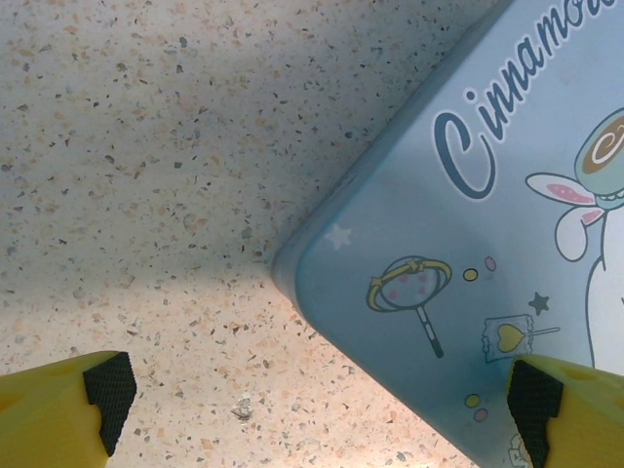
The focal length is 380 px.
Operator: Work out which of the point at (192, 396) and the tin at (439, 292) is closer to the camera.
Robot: the tin at (439, 292)
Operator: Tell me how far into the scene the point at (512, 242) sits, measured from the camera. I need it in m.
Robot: 0.097 meters
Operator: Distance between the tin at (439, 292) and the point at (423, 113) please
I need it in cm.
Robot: 4.4 centimeters
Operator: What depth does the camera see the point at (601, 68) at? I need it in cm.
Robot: 10.6 centimeters
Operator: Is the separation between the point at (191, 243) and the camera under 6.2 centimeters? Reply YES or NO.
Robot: NO
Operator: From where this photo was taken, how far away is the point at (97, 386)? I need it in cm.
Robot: 8.0 centimeters
